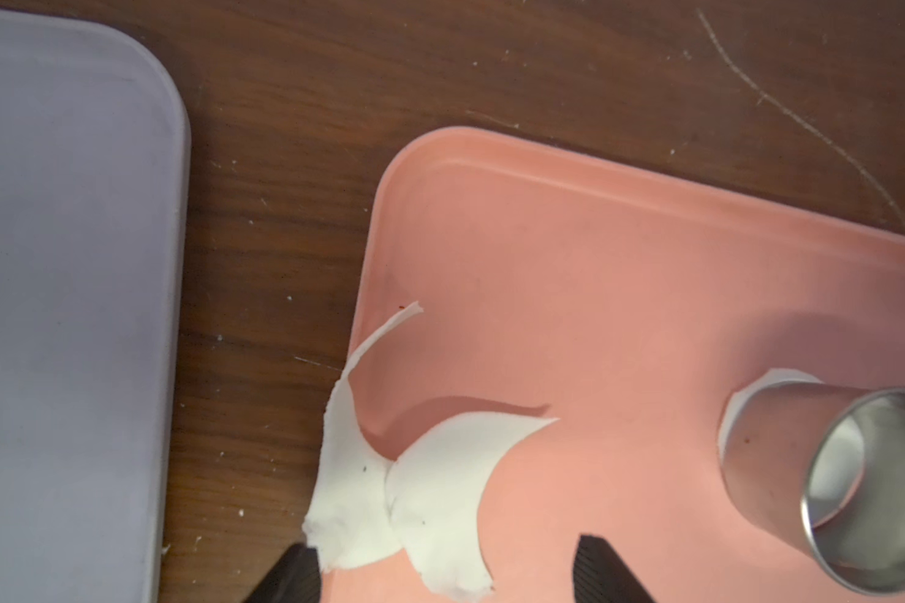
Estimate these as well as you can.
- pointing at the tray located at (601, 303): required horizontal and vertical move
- Just 7.5 cm right and 1.1 cm up.
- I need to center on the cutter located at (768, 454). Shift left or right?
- right
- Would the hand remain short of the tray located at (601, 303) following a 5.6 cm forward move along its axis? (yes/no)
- yes
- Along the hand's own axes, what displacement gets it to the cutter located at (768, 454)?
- It's 13.6 cm right, 3.3 cm down and 5.9 cm forward in the gripper's frame.
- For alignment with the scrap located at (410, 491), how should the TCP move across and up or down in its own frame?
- The alignment correction needed for the scrap located at (410, 491) in the gripper's frame is 0.6 cm left and 3.8 cm down.
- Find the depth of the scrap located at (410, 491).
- Close to 15.5 cm.
